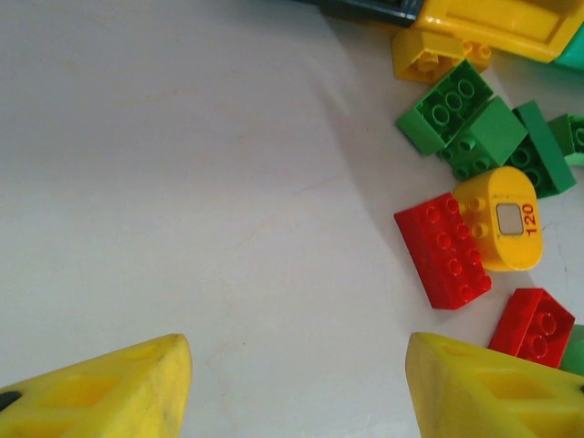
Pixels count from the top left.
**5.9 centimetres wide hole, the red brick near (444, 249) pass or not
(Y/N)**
Y

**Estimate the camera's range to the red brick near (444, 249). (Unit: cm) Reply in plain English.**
The red brick near (444, 249) sits 20.4 centimetres from the camera.

